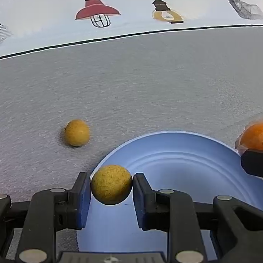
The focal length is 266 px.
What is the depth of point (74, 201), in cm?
10.5
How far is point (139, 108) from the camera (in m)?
0.326
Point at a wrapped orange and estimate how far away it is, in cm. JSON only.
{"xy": [262, 138], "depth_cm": 17.3}
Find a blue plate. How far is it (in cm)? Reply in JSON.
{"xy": [192, 162], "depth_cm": 27.3}
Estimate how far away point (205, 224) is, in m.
0.093
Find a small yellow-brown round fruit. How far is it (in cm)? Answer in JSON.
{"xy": [110, 183], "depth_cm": 14.3}
